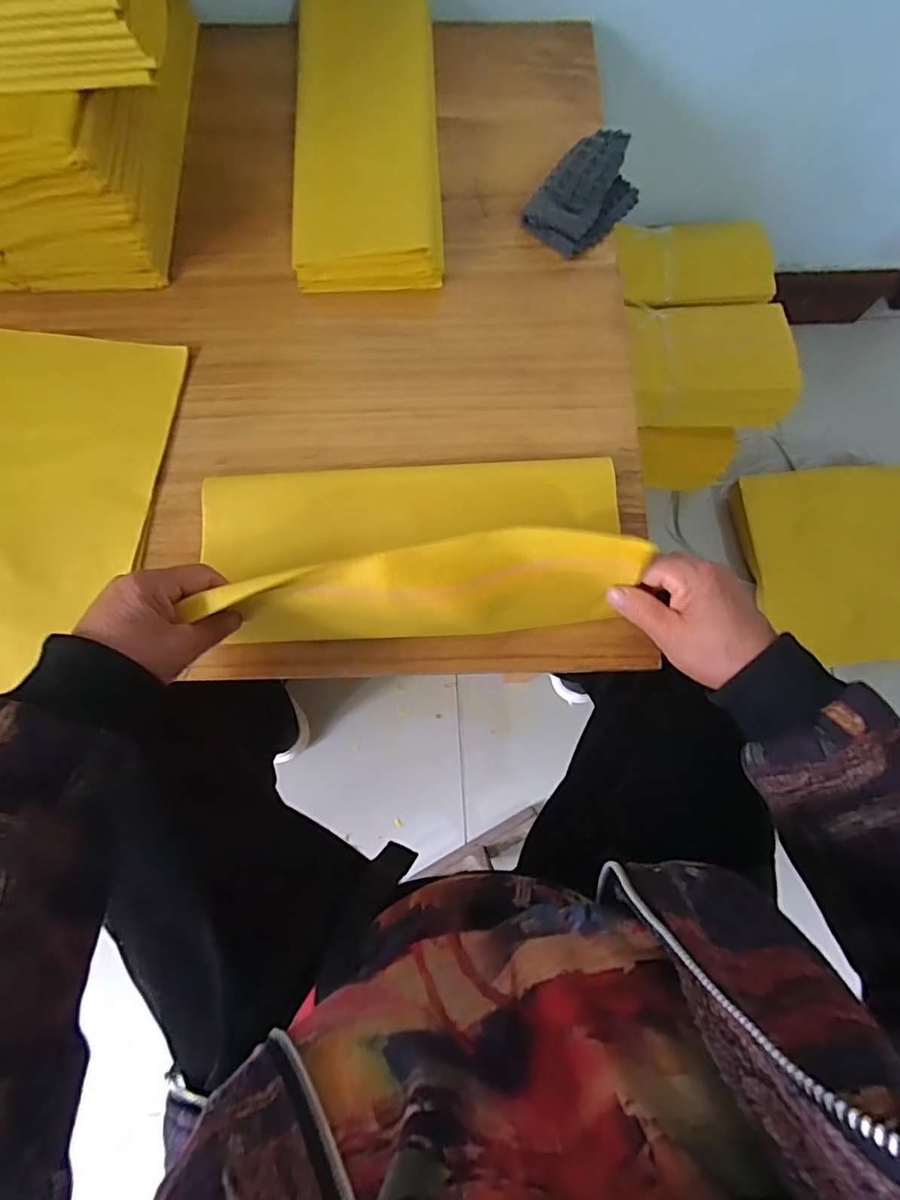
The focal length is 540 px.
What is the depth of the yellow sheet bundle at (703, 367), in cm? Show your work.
Endpoints: (632, 367), (800, 367)
Actual size: about 21.8 cm
Apparent size = 800 - 632 = 168 px
Distance from the camera = focal length * actual size / apparent size = 540 * 21.8 / 168 = 70.1 cm
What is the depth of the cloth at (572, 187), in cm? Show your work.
Endpoints: (629, 135), (535, 238)
Actual size: about 12.5 cm
Apparent size = sqrt((629 - 535)^2 + (238 - 135)^2) = 139 px
Distance from the camera = focal length * actual size / apparent size = 540 * 12.5 / 139 = 48.6 cm
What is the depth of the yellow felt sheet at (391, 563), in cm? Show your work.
Endpoints: (205, 563), (646, 542)
Actual size: about 30.9 cm
Apparent size = sqrt((646 - 205)^2 + (563 - 542)^2) = 441 px
Distance from the camera = focal length * actual size / apparent size = 540 * 30.9 / 441 = 37.8 cm
